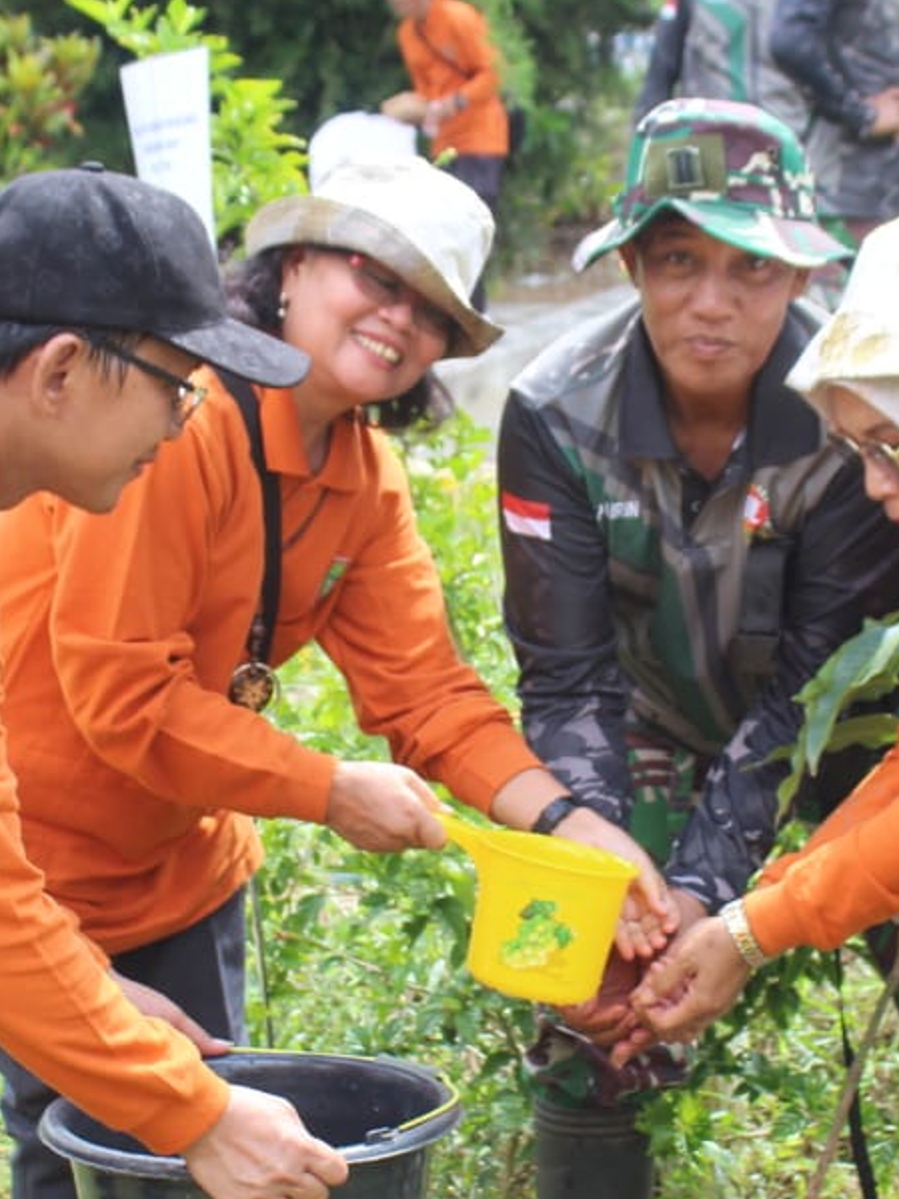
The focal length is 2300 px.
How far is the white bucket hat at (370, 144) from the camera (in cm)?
503.1
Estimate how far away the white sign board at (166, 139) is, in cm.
407.4
